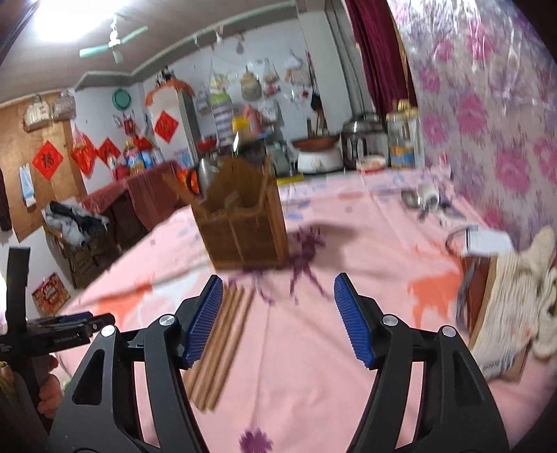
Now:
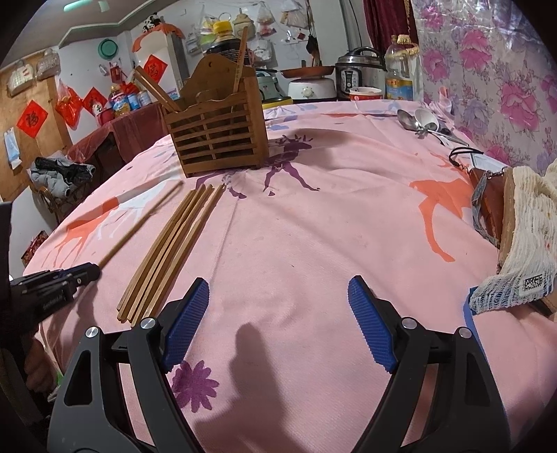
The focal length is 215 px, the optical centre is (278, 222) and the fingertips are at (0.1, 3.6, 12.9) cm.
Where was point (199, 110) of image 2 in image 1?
[228, 219]
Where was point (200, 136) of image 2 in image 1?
[229, 239]
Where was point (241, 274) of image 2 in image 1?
[280, 372]
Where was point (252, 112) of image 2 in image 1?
[275, 223]
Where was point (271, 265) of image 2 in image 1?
[302, 365]
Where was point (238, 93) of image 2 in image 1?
[264, 210]
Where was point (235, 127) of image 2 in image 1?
[261, 236]
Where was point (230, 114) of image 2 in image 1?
[255, 224]
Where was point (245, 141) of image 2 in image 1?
[269, 248]
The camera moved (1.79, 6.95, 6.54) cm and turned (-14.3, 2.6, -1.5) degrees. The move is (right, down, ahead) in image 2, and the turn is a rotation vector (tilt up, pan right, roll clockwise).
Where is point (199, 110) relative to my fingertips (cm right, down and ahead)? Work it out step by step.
In image 1: (228, 219)
Lens distortion: too large to triangulate
Estimated depth ≈ 26.7 cm
Right of the camera ≈ -11.5 cm
Down from the camera ≈ -16.4 cm
From the fingertips = (right, down, depth) - fingertips = (-11.5, -16.4, 26.7) - (0.1, 3.6, 12.9) = (-11.6, -20.0, 13.8) cm
Between the fingers? no
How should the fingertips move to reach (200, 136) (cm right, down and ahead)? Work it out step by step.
In image 1: (229, 239)
Lens distortion: too large to triangulate
Estimated depth ≈ 29.5 cm
Right of the camera ≈ -12.1 cm
Down from the camera ≈ -13.3 cm
From the fingertips = (right, down, depth) - fingertips = (-12.1, -13.3, 29.5) - (0.1, 3.6, 12.9) = (-12.2, -16.9, 16.6) cm
Between the fingers? no
